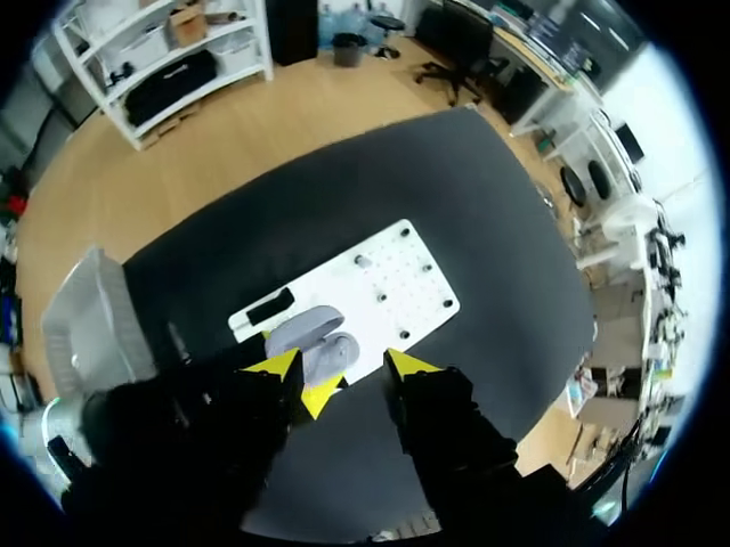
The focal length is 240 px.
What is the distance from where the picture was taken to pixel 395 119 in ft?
4.434

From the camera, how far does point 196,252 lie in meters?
0.317

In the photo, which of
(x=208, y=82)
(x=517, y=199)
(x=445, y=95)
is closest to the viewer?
(x=517, y=199)

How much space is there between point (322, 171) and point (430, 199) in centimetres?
18.2

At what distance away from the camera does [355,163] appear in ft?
1.227

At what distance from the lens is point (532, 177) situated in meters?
1.472

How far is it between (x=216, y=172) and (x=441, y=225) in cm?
128.6

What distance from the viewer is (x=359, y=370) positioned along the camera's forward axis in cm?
30.1

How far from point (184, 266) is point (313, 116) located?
1352mm

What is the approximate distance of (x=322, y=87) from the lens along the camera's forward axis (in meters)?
1.365

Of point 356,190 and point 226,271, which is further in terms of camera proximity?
point 356,190

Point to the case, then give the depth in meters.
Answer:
(311,341), 0.129 meters

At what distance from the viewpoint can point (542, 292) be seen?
367 mm

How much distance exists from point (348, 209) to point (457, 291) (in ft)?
0.685

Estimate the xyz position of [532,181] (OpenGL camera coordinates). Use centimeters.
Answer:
(42.9, 19.9, -42.8)

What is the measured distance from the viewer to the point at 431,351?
12.65 inches

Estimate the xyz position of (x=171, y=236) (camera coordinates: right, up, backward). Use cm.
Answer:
(-29.6, 4.8, -31.7)

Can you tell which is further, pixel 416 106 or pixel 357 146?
pixel 416 106
